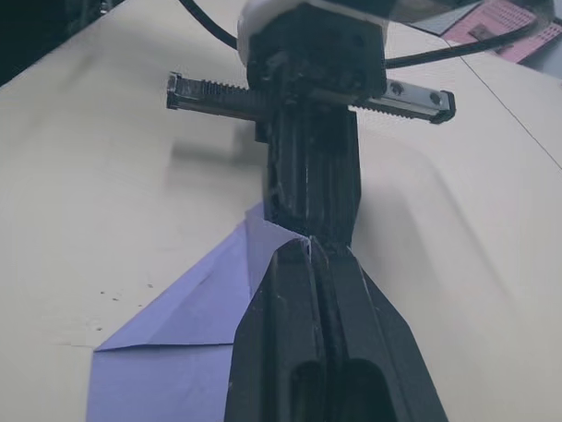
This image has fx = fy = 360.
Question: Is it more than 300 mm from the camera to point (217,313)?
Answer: no

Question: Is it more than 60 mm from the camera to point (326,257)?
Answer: yes

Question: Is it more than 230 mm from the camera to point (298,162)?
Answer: no

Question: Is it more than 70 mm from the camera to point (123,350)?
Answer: yes

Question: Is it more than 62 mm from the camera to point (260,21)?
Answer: yes

